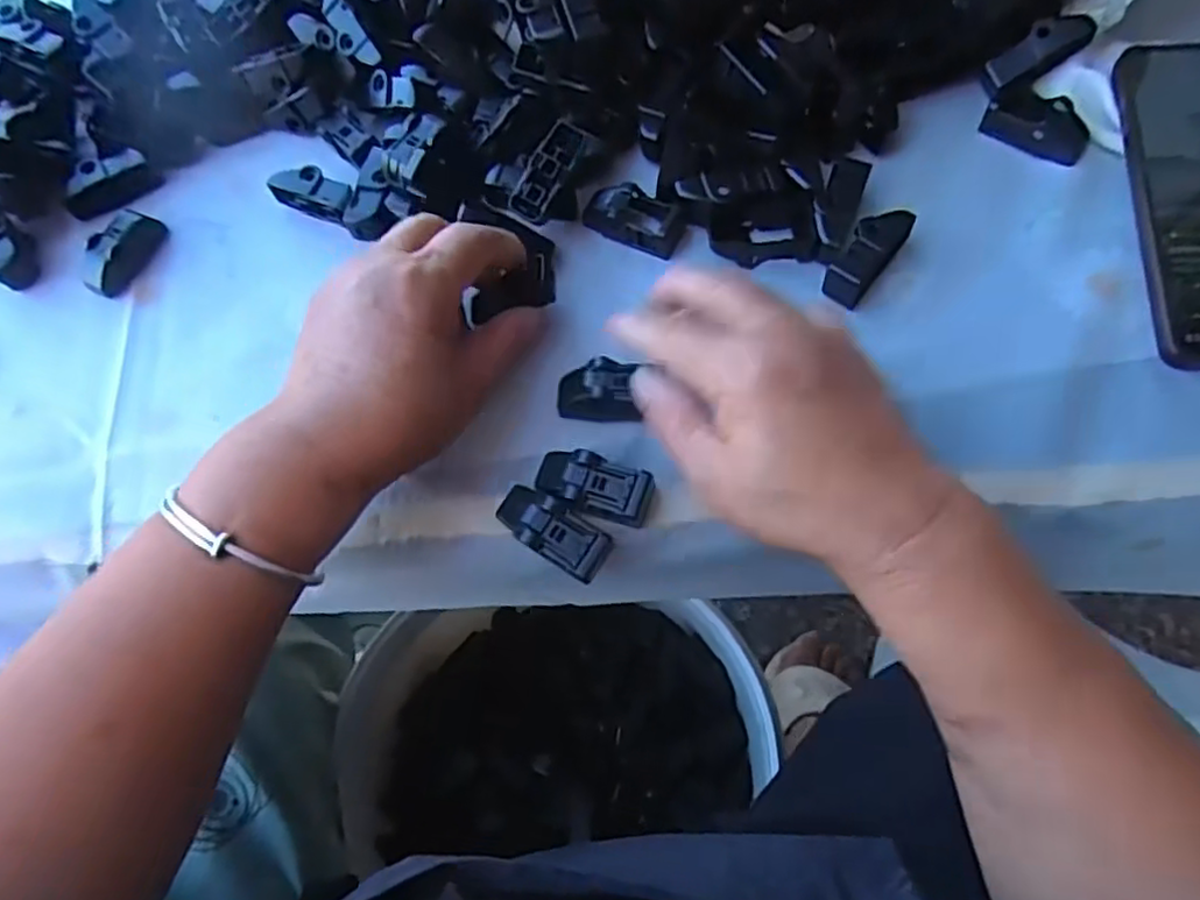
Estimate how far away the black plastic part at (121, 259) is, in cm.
37.3
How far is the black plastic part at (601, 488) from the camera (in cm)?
31.9
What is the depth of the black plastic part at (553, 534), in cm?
31.5
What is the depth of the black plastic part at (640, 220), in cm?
36.8
